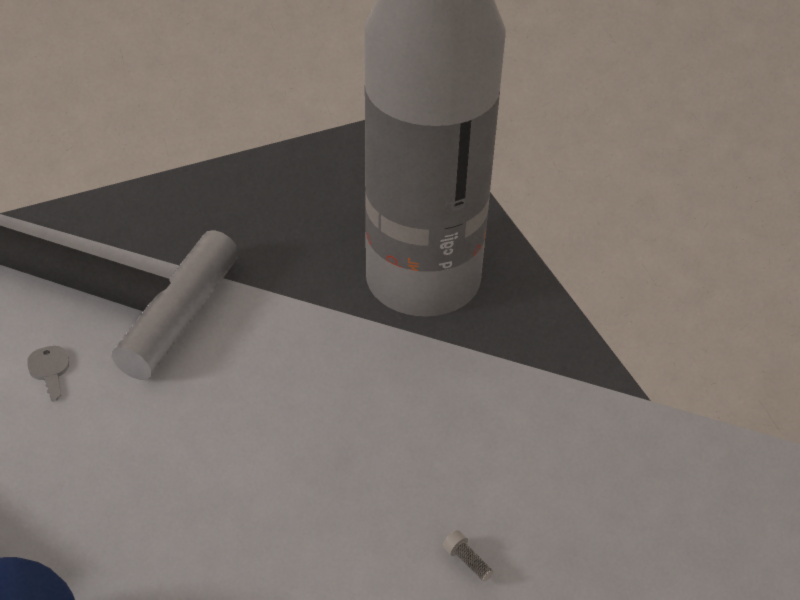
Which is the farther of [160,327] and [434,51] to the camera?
[160,327]

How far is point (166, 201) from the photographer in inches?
30.66

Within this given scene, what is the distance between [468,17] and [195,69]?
198.8 cm

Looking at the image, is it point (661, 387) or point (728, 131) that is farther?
point (728, 131)

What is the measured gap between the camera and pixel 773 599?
572 mm

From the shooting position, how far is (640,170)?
2243 mm

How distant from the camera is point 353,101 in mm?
2388

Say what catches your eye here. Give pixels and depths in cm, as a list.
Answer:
- key (49, 367): 66.7 cm

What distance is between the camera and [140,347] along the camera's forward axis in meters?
0.650

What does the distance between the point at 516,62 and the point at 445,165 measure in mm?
1951

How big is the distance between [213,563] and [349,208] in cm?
28.8

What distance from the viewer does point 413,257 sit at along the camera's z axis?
2.200 ft

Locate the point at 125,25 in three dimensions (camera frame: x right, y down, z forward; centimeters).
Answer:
(-63.6, -63.6, 257.7)

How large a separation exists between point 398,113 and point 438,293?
0.137 meters

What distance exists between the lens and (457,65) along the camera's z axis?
1.882 feet

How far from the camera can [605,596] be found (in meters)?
0.571

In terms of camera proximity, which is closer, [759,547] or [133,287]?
[759,547]

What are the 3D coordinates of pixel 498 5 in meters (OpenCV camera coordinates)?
(0.236, -0.706, 2.666)
